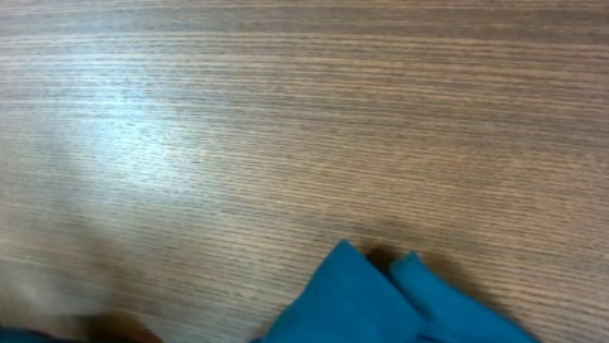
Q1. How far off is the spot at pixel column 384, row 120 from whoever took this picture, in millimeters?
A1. Approximately 251 millimeters.

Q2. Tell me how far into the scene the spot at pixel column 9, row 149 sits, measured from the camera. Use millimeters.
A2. Approximately 309 millimeters.

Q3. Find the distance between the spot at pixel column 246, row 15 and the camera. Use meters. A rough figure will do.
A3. Approximately 0.27 meters.

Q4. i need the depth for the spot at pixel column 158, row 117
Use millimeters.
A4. Approximately 282 millimeters.

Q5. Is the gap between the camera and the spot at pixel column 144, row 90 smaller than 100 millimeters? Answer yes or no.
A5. No.

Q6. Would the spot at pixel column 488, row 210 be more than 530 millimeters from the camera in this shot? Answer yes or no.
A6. No.

